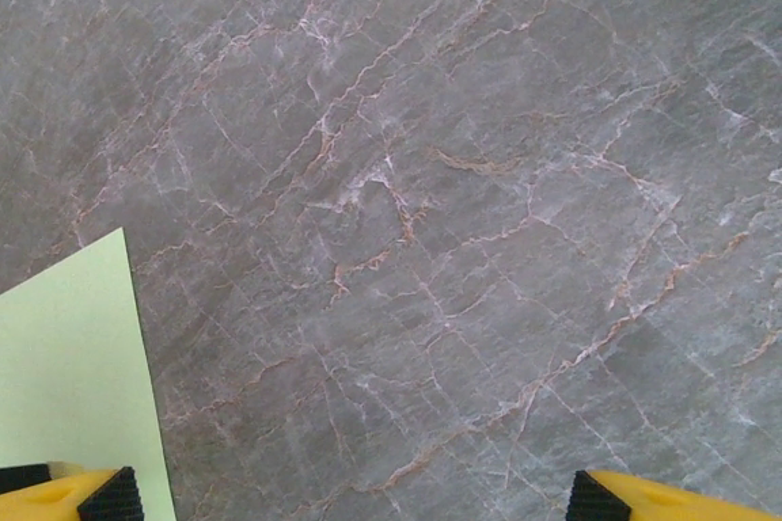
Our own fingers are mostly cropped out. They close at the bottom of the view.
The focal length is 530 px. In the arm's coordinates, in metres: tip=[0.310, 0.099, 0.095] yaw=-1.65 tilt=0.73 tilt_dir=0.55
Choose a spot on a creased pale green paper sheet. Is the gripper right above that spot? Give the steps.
Creased pale green paper sheet: pixel (38, 376)
Going straight down, the gripper lands at: (476, 437)
Offset right in the image ≈ -0.214 m
Offset up in the image ≈ 0.016 m
Image right, in the arm's axes = (cos(yaw), sin(yaw)) = (cos(-1.65), sin(-1.65)) = (-0.079, -0.997)
Image up, in the arm's axes = (-sin(yaw), cos(yaw)) = (0.997, -0.079)
Move = offset right × image right + offset up × image up = -0.214 × (-0.079, -0.997) + 0.016 × (0.997, -0.079) = (0.033, 0.212) m
New position = tip + move = (0.310, 0.099) + (0.033, 0.212) = (0.343, 0.311) m
Length of the move = √(0.033² + 0.212²) = 0.215 m
Lined up (within 0.02 m)? 0.215 ≥ 0.02, so no
